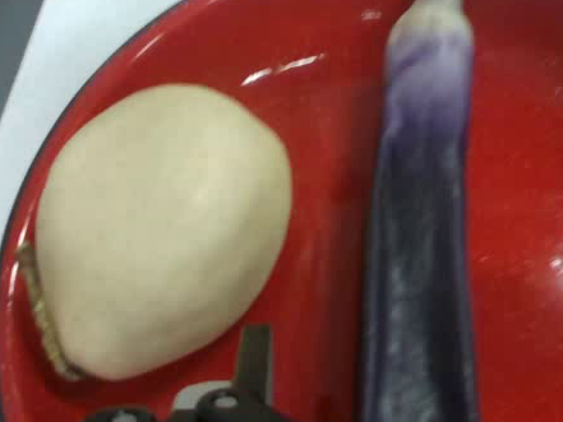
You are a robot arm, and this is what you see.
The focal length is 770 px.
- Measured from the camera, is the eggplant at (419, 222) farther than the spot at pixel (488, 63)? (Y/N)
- N
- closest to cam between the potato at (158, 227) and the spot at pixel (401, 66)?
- The potato at (158, 227)
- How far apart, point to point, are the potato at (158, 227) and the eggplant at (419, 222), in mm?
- 75 millimeters
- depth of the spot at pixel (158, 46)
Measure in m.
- 0.265 meters
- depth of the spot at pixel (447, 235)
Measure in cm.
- 22.4 centimeters
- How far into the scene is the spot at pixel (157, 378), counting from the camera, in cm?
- 25.5 centimeters
